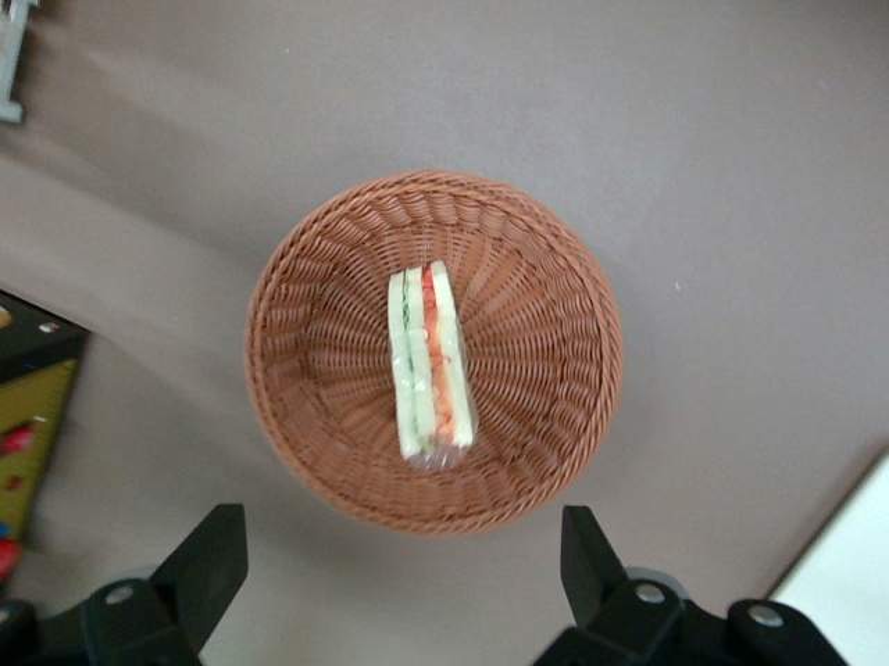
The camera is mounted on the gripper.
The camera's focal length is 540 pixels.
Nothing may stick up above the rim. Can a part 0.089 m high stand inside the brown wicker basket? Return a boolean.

False

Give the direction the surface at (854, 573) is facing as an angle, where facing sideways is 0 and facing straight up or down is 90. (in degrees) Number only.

85

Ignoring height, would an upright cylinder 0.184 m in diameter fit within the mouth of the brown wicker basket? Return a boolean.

True

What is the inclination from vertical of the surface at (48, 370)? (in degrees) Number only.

1

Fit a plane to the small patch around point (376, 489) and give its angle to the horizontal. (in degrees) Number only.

56

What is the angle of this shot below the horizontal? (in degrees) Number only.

77

